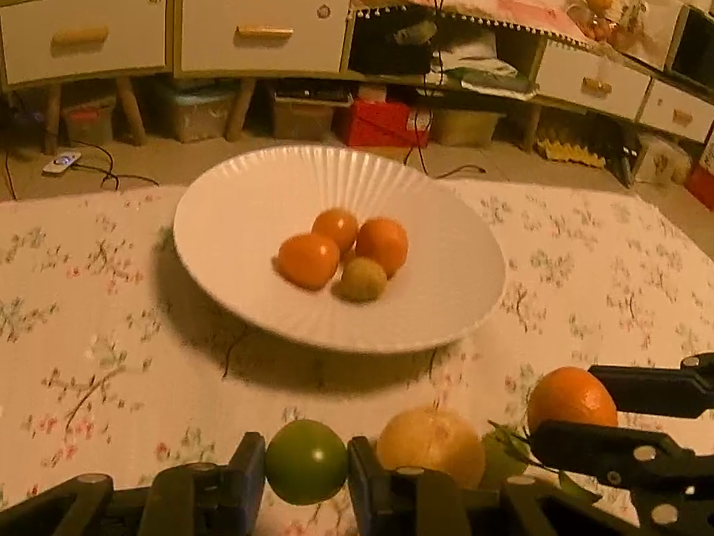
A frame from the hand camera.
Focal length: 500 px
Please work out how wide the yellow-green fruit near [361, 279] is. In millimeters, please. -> ~29 millimeters
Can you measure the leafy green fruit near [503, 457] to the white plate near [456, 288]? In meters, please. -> ~0.117 meters
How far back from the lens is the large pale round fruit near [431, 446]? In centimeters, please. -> ~20.7 centimeters
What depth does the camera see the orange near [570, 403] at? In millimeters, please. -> ~159 millimeters
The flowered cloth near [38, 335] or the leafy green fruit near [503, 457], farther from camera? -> the flowered cloth
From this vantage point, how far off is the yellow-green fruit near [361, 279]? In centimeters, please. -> ~30.2 centimeters
